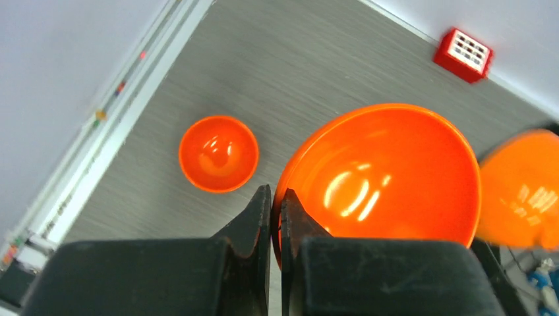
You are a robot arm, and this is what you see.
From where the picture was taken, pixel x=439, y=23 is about twenty-two inches away.
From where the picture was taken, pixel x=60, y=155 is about seventeen inches away.
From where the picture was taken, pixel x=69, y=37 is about fourteen inches away.
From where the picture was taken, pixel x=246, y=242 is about three inches away.
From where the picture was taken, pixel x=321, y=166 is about six inches away.
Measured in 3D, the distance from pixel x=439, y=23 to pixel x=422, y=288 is twenty-six inches.
